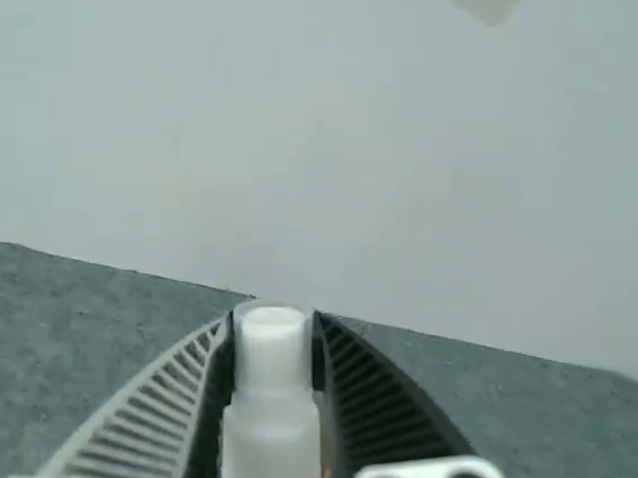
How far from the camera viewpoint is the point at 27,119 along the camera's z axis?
0.416 metres

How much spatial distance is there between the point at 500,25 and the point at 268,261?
0.996ft

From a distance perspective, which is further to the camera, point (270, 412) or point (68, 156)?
point (68, 156)

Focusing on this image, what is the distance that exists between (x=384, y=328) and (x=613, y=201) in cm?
27.9

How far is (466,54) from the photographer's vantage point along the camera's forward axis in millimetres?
434

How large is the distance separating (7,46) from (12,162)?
0.100 meters

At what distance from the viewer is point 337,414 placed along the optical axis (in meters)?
0.094

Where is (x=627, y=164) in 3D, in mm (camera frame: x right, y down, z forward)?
(308, -74, 520)

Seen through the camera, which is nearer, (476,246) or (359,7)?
(359,7)

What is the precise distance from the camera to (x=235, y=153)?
1.504 feet

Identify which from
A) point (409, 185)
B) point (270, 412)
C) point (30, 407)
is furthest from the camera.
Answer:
point (409, 185)

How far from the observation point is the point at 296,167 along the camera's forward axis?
18.67 inches

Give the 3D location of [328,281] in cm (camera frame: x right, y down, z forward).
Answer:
(1.0, 4.8, 56.2)

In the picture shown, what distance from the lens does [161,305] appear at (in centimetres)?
49.2

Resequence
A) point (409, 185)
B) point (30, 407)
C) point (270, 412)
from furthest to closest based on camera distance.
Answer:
1. point (409, 185)
2. point (30, 407)
3. point (270, 412)

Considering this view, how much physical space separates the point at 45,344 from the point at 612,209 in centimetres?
56.4

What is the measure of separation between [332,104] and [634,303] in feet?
1.548

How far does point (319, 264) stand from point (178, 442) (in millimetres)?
465

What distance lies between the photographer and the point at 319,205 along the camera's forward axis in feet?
1.647

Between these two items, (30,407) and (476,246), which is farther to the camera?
(476,246)

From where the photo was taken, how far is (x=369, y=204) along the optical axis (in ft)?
1.669

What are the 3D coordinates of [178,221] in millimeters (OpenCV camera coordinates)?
(-137, -18, 491)

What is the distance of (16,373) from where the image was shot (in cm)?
37.5
